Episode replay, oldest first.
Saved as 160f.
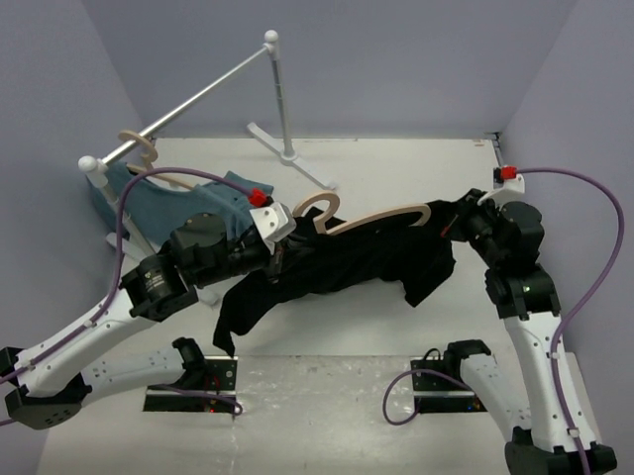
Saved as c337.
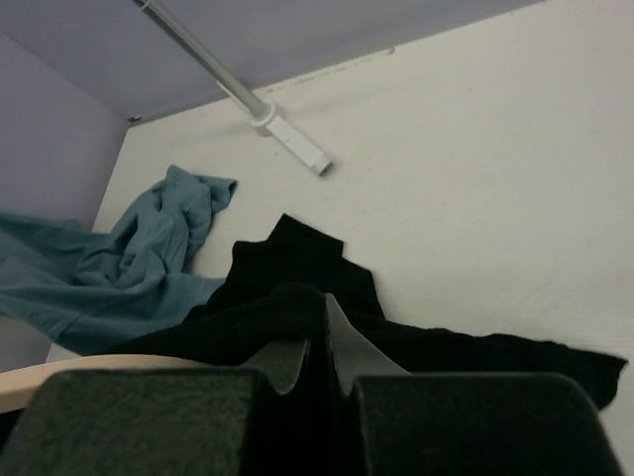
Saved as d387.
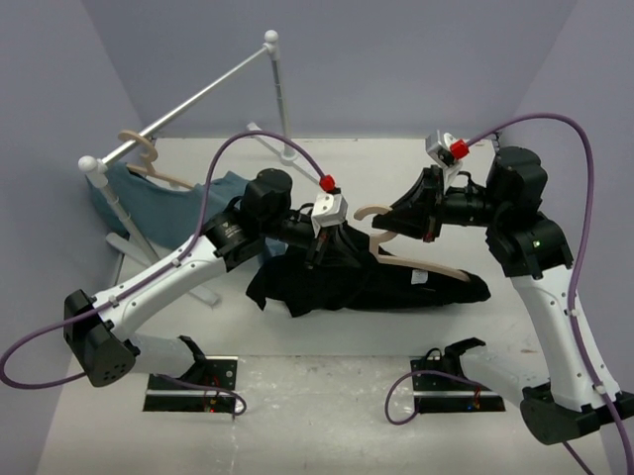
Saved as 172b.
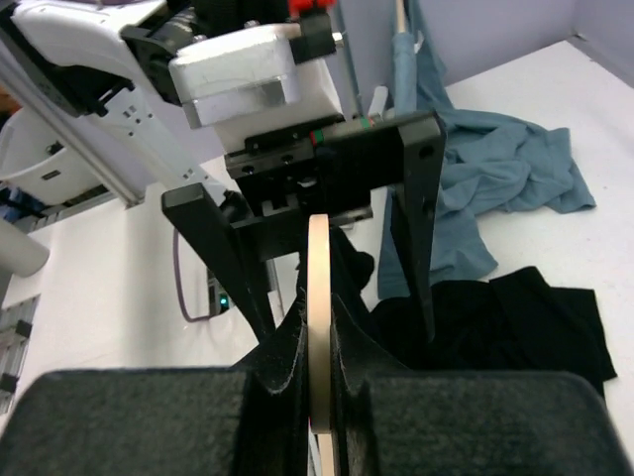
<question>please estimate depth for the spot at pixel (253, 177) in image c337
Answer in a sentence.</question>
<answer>The depth is 64.4 cm.</answer>
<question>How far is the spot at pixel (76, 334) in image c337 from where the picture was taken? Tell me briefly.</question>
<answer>Close to 41.0 cm.</answer>
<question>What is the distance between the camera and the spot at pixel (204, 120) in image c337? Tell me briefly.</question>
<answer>Depth: 77.5 cm.</answer>
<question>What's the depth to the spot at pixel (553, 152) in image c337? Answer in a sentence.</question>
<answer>The camera is 42.6 cm from the spot at pixel (553, 152) in image c337.</answer>
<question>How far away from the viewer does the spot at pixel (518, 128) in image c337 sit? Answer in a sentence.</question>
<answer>I'd say 45.5 cm.</answer>
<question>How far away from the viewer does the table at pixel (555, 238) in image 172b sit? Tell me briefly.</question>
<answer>Roughly 56.5 cm from the viewpoint.</answer>
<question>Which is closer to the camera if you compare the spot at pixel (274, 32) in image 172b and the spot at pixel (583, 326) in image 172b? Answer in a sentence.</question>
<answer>The spot at pixel (274, 32) in image 172b is closer.</answer>
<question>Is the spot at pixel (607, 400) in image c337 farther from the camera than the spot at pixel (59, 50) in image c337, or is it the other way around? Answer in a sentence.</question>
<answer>That's the spot at pixel (59, 50) in image c337.</answer>
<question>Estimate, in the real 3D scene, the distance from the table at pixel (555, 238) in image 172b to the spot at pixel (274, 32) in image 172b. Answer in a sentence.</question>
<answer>It comes to 56.7 cm.</answer>
